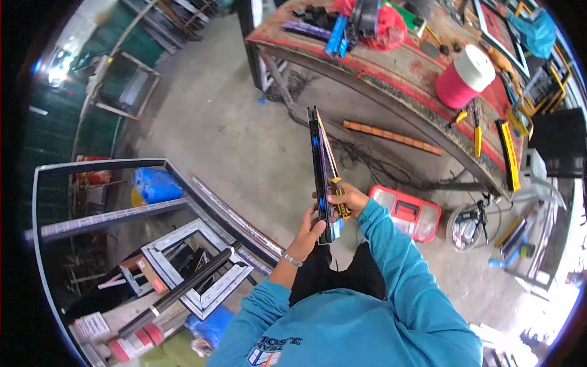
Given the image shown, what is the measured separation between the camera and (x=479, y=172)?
46.2cm

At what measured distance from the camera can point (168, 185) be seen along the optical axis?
1.18 meters

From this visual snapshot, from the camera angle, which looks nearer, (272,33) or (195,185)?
(272,33)

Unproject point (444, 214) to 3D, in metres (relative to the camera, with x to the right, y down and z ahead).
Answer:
(0.888, 0.227, 1.007)

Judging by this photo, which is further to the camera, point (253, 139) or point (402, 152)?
point (253, 139)

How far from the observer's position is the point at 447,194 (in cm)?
108.6

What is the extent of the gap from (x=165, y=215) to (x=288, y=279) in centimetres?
137.4

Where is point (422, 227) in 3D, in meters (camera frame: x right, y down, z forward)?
(0.655, 0.275, 0.940)

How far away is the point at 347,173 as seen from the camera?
1240mm

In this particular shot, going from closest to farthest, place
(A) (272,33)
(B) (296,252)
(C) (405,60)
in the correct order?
(B) (296,252) < (C) (405,60) < (A) (272,33)

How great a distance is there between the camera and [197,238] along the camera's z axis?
2036mm

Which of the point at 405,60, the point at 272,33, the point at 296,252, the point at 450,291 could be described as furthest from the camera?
the point at 450,291

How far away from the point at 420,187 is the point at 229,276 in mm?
1385

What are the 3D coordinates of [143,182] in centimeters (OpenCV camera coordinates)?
(-118.2, 1.3, 94.5)

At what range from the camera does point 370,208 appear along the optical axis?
41.7cm

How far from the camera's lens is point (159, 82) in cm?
148.3

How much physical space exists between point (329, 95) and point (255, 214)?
3.259 feet

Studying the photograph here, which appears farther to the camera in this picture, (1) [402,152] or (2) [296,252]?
(1) [402,152]

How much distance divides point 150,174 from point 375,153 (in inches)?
65.71

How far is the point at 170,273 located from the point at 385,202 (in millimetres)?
1248

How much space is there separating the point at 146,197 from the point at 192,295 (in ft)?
2.40

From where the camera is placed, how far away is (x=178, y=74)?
4.791 feet

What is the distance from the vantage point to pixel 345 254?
108.9 cm
